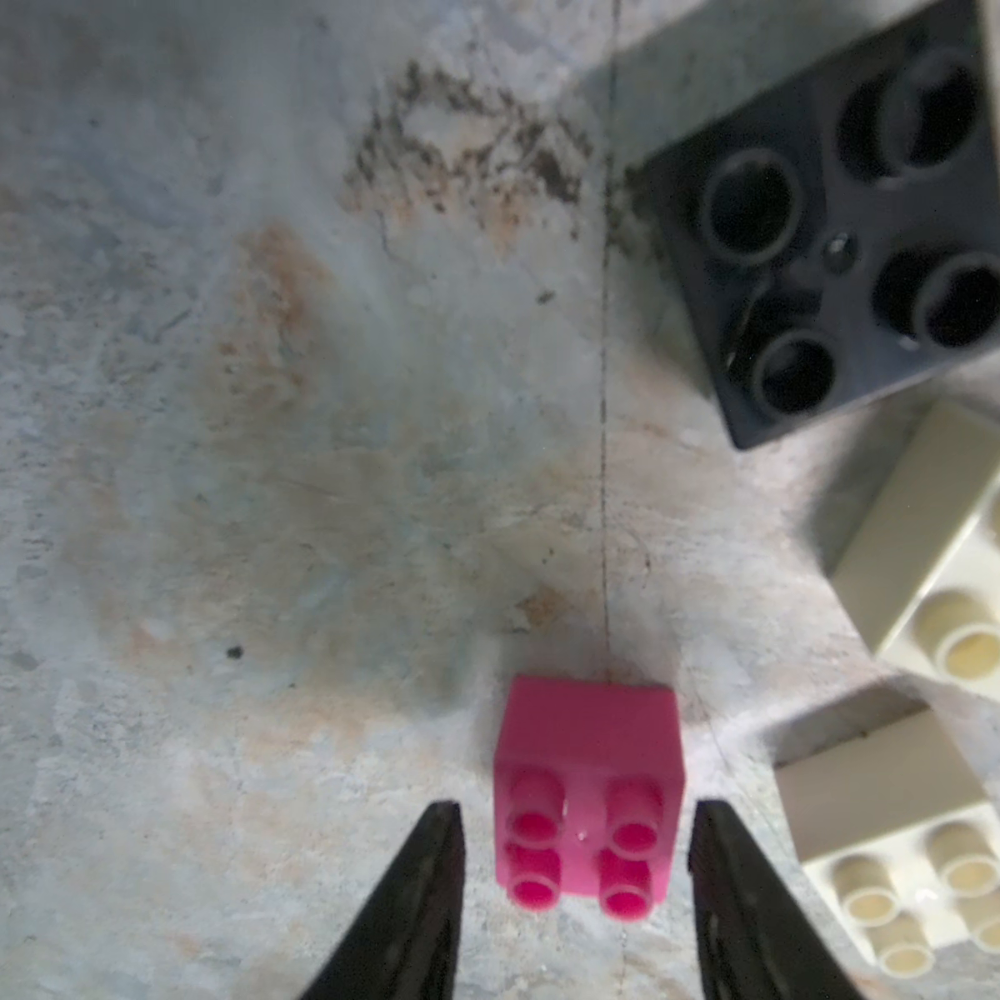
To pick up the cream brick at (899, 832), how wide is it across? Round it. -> 3 centimeters.
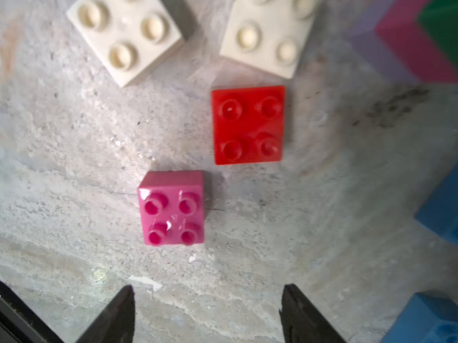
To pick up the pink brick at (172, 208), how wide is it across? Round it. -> 3 centimeters.
